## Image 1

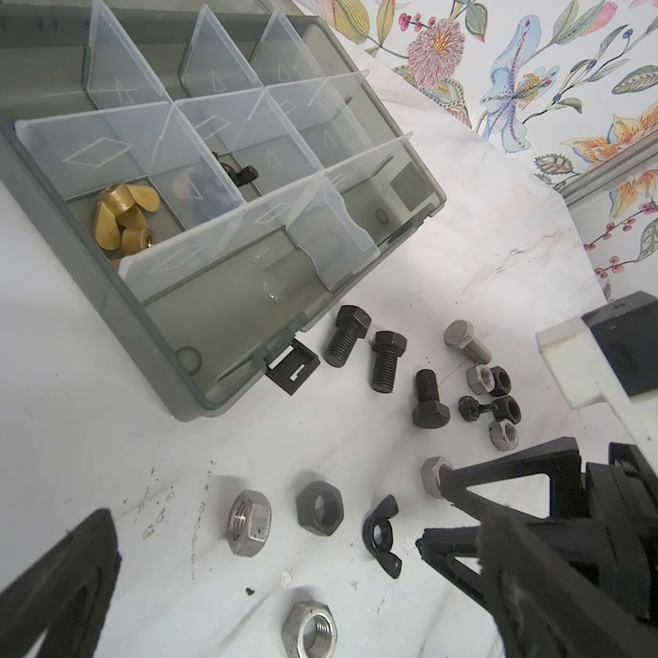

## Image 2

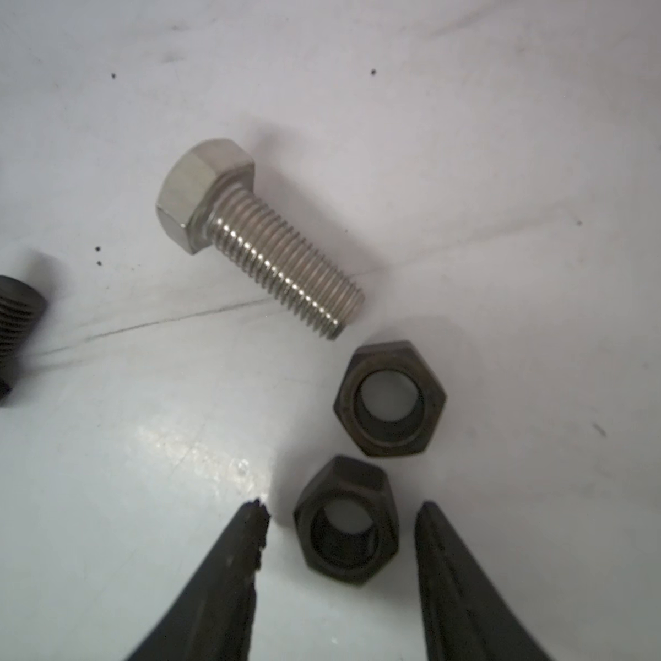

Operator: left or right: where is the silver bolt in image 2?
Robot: left
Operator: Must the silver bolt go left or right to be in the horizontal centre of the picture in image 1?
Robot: left
